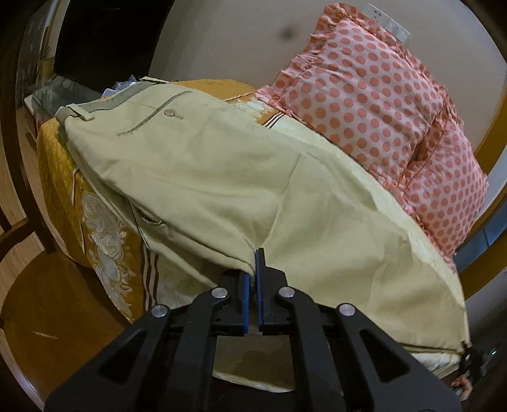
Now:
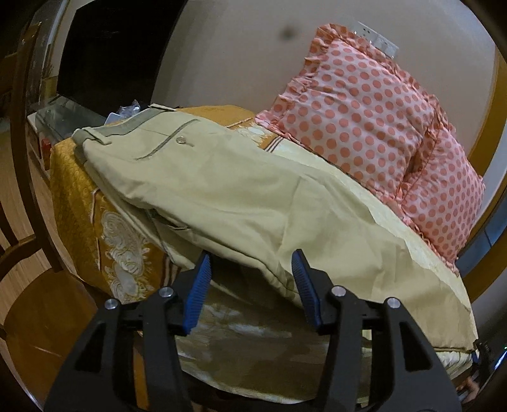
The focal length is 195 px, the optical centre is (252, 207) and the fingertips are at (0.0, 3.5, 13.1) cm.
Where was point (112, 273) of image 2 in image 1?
[96, 256]
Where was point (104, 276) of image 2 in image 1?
[89, 259]
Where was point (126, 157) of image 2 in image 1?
[107, 133]
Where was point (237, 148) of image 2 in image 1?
[232, 121]
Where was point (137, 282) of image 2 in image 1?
[118, 267]
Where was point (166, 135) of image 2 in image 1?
[154, 108]
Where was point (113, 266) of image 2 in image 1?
[96, 249]
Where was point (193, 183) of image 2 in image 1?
[178, 159]
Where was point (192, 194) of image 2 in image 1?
[175, 171]
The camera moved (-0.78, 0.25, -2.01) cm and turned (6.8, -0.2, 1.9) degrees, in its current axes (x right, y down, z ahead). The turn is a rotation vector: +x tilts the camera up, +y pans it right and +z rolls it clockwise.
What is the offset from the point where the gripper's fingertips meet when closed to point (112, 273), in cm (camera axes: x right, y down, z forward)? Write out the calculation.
Same point in image 1: (96, 256)
Lens distortion: too large to triangulate
Depth by eye ≈ 15.8 cm
Right of the camera ≈ -14.9 cm
Down from the camera ≈ 7.0 cm
Offset = (right, down, depth) − fingertips = (-14.9, 7.0, 15.8) − (0.0, 3.5, 13.1) = (-14.9, 3.5, 2.7) cm
Between the fingers? no
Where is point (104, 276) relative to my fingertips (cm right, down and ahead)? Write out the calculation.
Same point in image 1: (89, 259)
Lens distortion: too large to triangulate
Depth by eye ≈ 16.7 cm
Right of the camera ≈ -17.3 cm
Down from the camera ≈ 8.0 cm
Offset = (right, down, depth) − fingertips = (-17.3, 8.0, 16.7) − (0.0, 3.5, 13.1) = (-17.3, 4.5, 3.6) cm
Between the fingers? no
